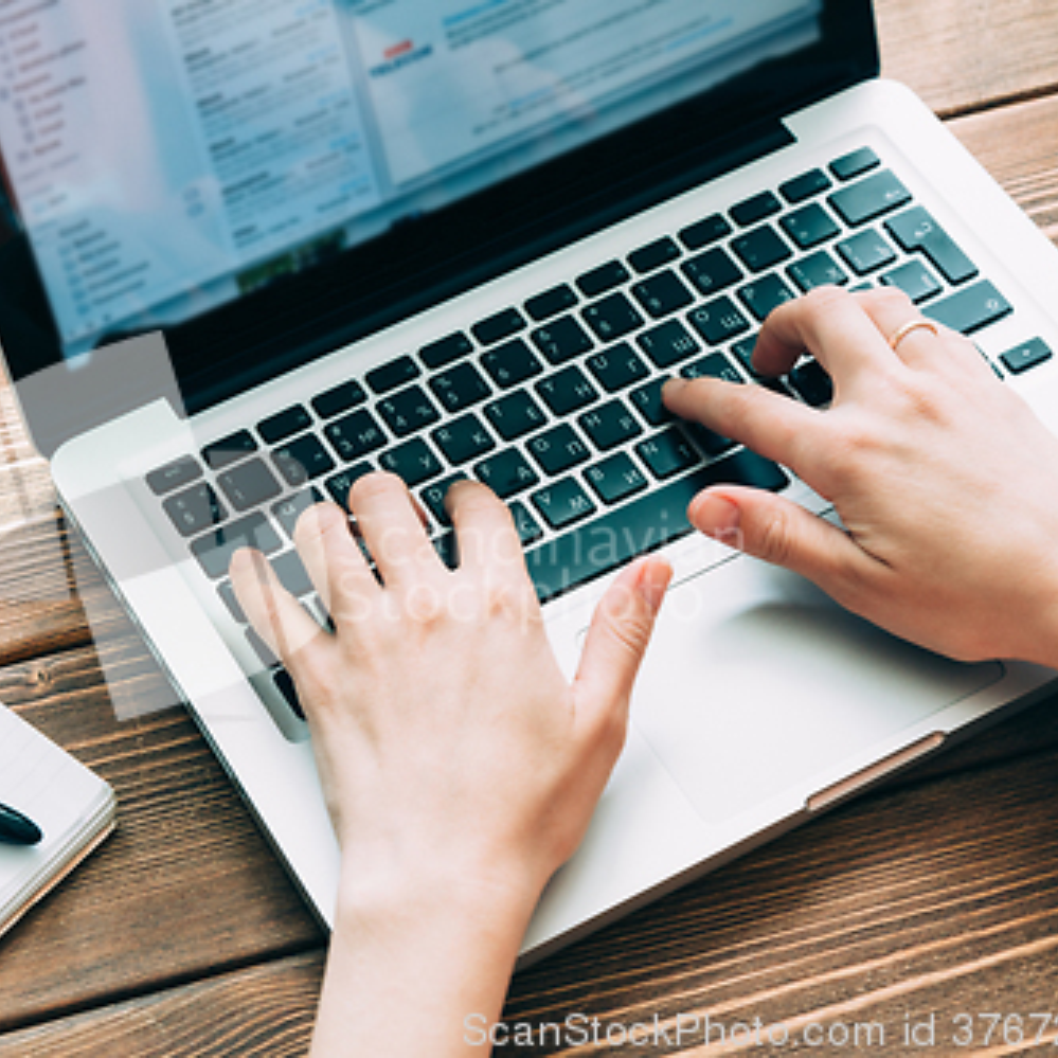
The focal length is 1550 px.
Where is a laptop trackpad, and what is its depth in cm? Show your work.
Location: (776, 684)
Edges: (637, 697), (1002, 668)
Span in pixels = √((1002 − 637)² + (697 − 668)²) = 366 px
Physical span ≈ 10.8 cm
Distance from the camera = focal length × physical span / span in pixels = 1550 × 10.8 / 366 = 45.7 cm
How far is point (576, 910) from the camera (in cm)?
43.4
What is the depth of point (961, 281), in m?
0.517
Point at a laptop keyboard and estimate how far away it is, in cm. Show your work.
Location: (586, 392)
Edges: (192, 551), (954, 246)
Span in pixels = √((954 − 192)² + (551 − 246)²) = 821 px
Physical span ≈ 26.5 cm
Distance from the camera = focal length × physical span / span in pixels = 1550 × 26.5 / 821 = 50.0 cm
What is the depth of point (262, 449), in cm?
49.6
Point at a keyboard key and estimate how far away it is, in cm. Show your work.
Location: (640, 525)
Edges: (532, 579), (770, 462)
Span in pixels = √((770 − 532)² + (579 − 462)²) = 265 px
Physical span ≈ 8.2 cm
Distance from the camera = focal length × physical span / span in pixels = 1550 × 8.2 / 265 = 48.0 cm
